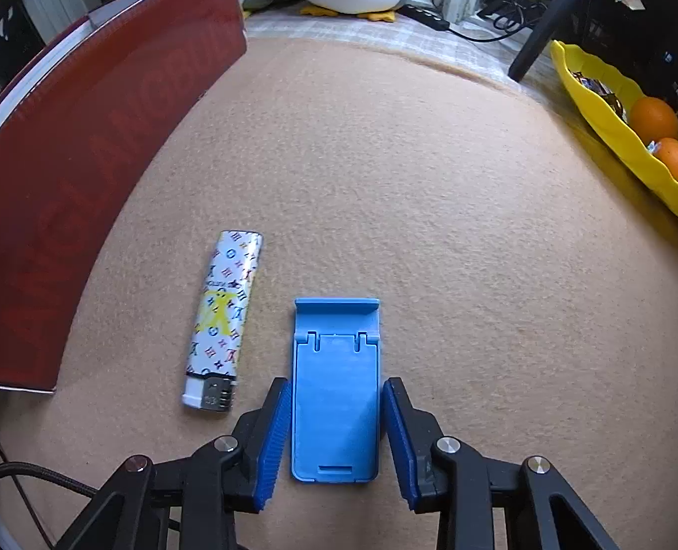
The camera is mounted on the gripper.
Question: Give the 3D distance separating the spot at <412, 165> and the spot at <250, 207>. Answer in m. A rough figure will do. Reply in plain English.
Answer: Close to 0.09 meters.

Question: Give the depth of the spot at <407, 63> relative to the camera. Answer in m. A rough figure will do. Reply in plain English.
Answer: Its depth is about 0.21 meters.

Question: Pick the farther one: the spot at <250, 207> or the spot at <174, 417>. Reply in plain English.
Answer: The spot at <250, 207>, I'd say.

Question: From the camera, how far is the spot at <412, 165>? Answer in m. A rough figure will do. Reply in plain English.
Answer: Looks like 0.16 meters.

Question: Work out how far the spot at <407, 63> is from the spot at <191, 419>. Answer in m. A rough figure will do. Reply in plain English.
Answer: approx 0.29 meters

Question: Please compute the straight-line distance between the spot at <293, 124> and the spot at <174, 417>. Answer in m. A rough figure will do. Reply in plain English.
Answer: ~0.18 meters

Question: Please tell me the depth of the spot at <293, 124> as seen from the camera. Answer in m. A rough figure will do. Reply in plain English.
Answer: Estimated at 0.18 meters.

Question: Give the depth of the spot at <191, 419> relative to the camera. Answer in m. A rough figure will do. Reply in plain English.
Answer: I'd estimate 0.12 meters.

